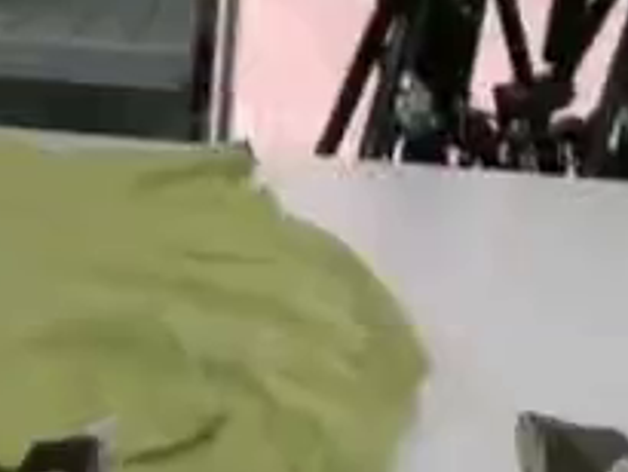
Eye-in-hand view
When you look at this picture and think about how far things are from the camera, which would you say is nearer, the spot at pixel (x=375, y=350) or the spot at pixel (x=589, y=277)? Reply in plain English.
The spot at pixel (x=375, y=350).
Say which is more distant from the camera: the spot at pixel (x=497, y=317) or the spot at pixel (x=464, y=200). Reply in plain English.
Farther: the spot at pixel (x=464, y=200)
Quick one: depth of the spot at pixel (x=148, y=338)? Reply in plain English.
Estimated at 353mm.
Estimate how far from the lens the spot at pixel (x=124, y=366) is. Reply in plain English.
Somewhere near 338mm.
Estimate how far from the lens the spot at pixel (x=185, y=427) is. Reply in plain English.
Maybe 308mm.
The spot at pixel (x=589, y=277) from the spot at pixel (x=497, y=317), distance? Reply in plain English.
Somewhere around 66mm.
